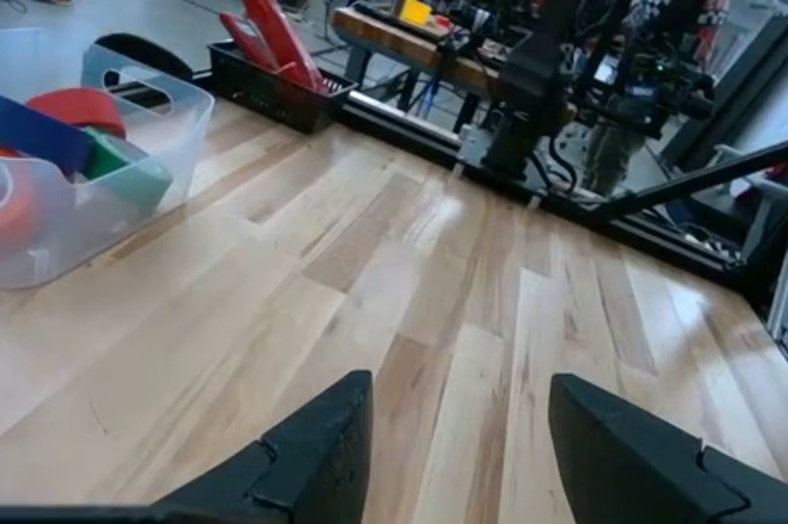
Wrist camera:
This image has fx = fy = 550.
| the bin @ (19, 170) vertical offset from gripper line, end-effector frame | 0.03 m up |
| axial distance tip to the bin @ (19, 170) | 0.18 m |
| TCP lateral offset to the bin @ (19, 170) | 0.20 m to the left |
